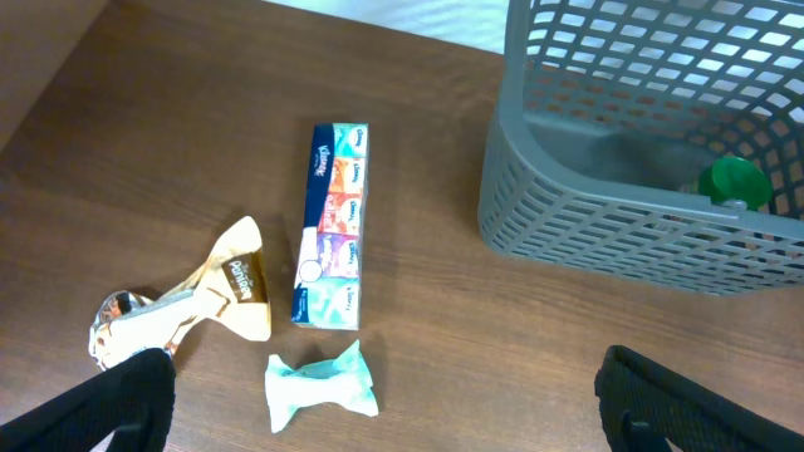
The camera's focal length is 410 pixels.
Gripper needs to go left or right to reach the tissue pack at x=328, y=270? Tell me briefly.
For the tissue pack at x=328, y=270, it's left.
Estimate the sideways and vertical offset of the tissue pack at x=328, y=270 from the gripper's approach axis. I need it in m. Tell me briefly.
It's 0.086m left and 0.180m down in the gripper's frame.
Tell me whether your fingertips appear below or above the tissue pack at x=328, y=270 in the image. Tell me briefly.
The fingertips appear below the tissue pack at x=328, y=270 in the image.
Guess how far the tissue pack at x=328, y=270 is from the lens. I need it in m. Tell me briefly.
I'd estimate 0.471m.
